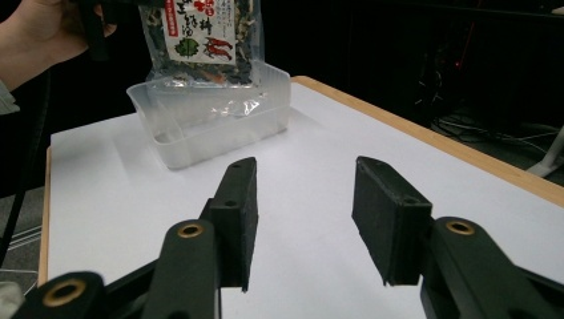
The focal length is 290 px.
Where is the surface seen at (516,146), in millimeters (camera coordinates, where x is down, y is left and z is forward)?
(-69, -1317, 1605)

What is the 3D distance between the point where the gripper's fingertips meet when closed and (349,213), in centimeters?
24.1

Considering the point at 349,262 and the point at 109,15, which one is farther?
the point at 109,15

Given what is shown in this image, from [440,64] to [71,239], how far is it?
6.325 feet

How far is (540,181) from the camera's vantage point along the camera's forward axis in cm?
38.6

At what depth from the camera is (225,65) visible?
1.434ft

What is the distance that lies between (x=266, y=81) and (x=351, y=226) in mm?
306

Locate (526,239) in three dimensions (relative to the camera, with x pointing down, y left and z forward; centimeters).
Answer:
(8.3, -25.2, 29.6)

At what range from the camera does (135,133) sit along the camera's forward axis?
51.1cm

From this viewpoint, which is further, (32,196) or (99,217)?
(32,196)

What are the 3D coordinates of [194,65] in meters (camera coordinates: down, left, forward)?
(-0.142, 0.131, 0.437)

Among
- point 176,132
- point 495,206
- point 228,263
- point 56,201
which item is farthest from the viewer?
point 176,132

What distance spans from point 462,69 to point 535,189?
1.755 metres

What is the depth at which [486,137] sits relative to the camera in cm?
168.1

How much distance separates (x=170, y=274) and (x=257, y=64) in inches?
16.62

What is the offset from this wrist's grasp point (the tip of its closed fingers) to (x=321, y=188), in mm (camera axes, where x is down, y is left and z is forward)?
(31, -43, 261)

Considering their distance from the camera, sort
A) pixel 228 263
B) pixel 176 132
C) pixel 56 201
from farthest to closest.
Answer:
1. pixel 176 132
2. pixel 56 201
3. pixel 228 263

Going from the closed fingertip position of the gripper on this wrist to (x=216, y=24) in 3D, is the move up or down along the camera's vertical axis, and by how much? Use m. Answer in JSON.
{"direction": "up", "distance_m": 0.196}

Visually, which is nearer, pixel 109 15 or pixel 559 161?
pixel 109 15

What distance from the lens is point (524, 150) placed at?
1.571 meters

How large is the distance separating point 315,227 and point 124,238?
0.212m

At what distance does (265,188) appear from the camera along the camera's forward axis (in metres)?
0.377

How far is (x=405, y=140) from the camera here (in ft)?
1.506

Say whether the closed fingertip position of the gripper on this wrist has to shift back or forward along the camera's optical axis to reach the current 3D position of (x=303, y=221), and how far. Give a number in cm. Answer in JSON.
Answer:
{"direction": "forward", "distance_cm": 21.5}

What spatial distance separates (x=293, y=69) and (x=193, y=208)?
1.264 metres

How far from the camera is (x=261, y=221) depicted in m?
0.330

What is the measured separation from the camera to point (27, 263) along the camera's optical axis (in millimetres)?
1102
